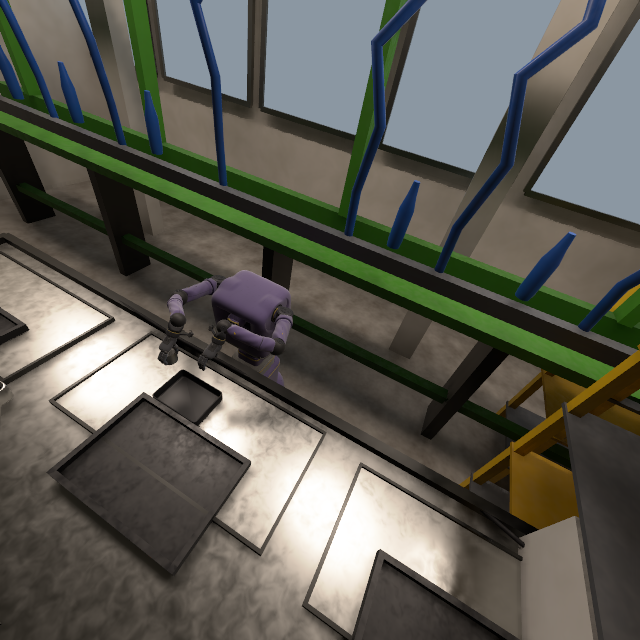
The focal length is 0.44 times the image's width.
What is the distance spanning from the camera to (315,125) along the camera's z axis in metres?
3.63

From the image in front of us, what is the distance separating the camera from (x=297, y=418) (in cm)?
170.6

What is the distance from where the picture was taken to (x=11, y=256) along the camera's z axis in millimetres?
2299

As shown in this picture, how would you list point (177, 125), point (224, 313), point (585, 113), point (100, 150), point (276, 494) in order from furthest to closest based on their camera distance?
point (177, 125) > point (585, 113) > point (100, 150) > point (224, 313) > point (276, 494)

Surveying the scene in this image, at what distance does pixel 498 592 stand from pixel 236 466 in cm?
126.7

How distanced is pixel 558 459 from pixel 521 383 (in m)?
1.32

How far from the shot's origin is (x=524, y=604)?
1264 mm

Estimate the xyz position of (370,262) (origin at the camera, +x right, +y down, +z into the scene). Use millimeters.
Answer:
(315, -359, 1887)

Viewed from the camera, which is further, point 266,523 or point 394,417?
point 394,417

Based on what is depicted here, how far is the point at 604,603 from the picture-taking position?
0.99 meters

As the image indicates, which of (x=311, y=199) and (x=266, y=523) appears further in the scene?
(x=311, y=199)

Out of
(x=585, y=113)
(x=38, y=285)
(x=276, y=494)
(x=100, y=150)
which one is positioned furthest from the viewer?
(x=585, y=113)

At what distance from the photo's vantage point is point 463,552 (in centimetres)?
138.2

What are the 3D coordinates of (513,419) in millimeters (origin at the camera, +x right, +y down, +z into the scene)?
(1728, 889, 2700)

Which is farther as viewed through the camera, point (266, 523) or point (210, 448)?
point (210, 448)

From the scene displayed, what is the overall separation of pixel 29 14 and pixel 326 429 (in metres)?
6.19

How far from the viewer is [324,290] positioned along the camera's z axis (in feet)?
13.50

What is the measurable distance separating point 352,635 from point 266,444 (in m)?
0.80

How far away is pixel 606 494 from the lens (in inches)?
50.21

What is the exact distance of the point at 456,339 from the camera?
385.0cm

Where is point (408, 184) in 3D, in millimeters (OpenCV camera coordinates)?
(1068, -1635, 3648)

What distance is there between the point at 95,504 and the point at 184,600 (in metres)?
0.51

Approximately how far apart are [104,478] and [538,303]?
271.0 cm
